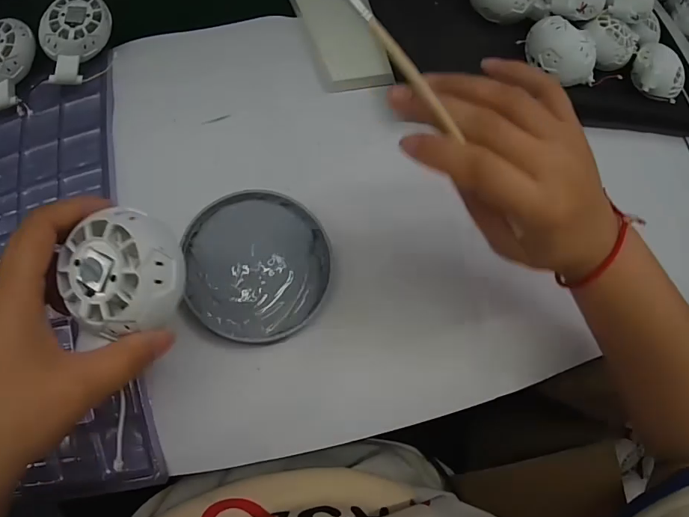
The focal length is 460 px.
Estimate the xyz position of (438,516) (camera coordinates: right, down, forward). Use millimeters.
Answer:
(57, 153, 240)

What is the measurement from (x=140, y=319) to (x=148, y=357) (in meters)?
0.020

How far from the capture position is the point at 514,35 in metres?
0.381

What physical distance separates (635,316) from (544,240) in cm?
9.3

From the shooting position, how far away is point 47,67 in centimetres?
30.9

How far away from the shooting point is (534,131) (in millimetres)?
192

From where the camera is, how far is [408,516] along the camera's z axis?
0.241 metres

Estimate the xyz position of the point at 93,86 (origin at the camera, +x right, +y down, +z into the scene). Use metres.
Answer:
(-0.206, -0.147, 0.323)

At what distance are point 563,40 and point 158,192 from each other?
340mm

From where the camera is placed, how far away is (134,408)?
0.259m

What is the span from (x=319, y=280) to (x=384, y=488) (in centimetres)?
17.1

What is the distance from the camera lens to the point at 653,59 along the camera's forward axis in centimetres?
35.7

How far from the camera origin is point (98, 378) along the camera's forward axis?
171mm

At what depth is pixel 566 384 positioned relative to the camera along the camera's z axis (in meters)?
0.362

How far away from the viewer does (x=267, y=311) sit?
291 millimetres

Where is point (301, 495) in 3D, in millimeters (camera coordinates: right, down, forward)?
(-33, 180, 316)
